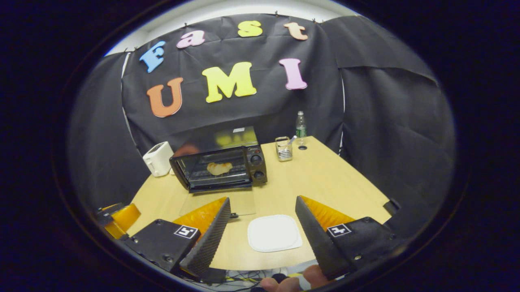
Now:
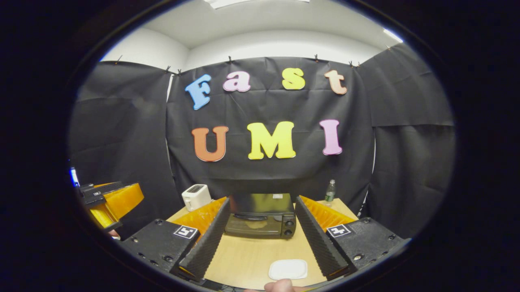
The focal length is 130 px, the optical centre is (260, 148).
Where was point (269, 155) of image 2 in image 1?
[228, 95]
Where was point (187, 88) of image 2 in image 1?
[141, 58]
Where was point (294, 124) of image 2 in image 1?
[252, 63]
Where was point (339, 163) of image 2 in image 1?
[306, 99]
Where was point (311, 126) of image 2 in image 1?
[271, 65]
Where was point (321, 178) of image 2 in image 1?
[289, 114]
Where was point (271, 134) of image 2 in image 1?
[228, 74]
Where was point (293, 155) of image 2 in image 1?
[254, 91]
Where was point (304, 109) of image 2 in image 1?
[262, 51]
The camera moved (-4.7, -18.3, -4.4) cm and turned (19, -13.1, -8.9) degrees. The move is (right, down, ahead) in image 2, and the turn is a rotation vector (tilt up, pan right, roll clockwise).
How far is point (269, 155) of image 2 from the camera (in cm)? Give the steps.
Match in image 1: (228, 95)
Lens distortion: too large to triangulate
Depth ≈ 94.9 cm
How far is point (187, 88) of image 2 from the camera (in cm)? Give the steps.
Match in image 1: (141, 58)
Lens distortion: too large to triangulate
Depth ≈ 85.7 cm
